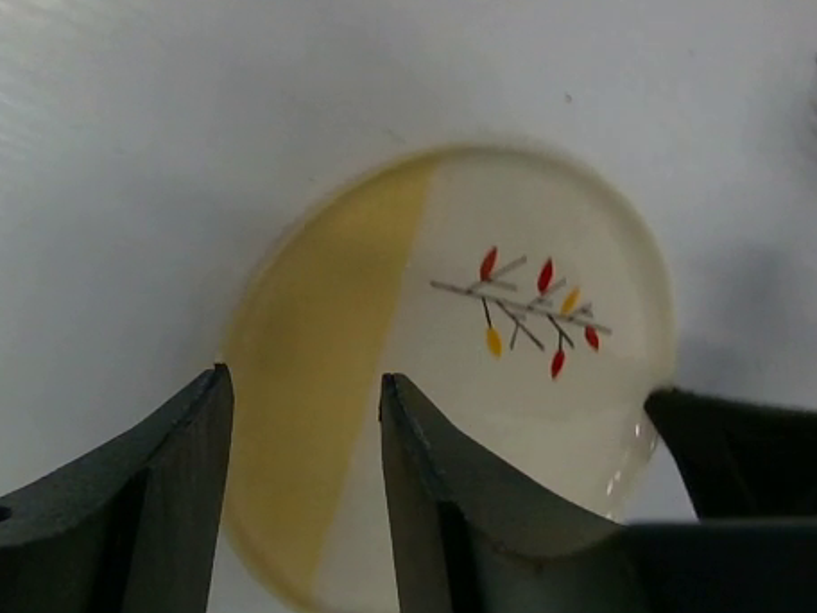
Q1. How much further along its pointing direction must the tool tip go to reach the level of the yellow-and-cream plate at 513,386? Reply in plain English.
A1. 8.4 cm ahead.

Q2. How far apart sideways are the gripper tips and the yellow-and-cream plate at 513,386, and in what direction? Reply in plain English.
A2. Something like 8.4 cm right.

